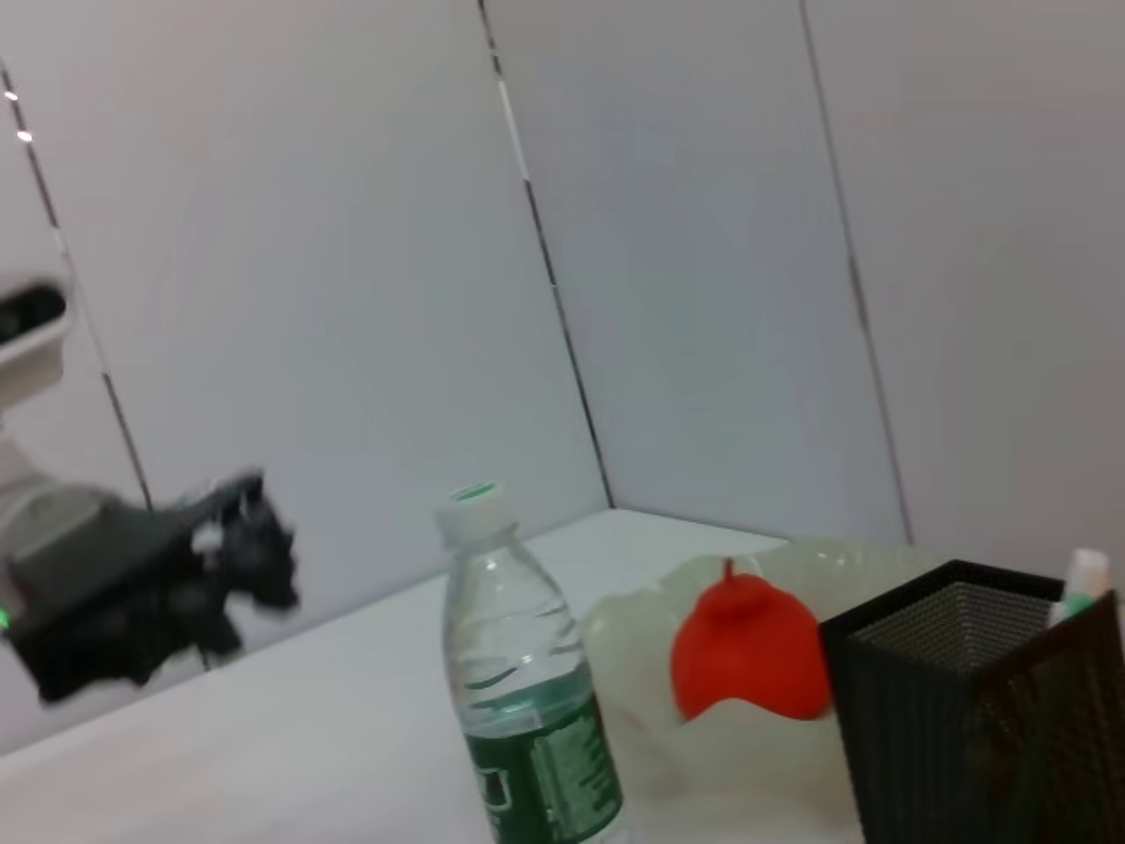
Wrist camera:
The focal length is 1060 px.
In reality, the cap located at (479, 510) is 2.9 cm wide.
Of the bottle located at (517, 669) and the pen holder, the camera is closer to the pen holder.
In this image, the depth of the cap located at (479, 510) is roughly 42.6 cm.
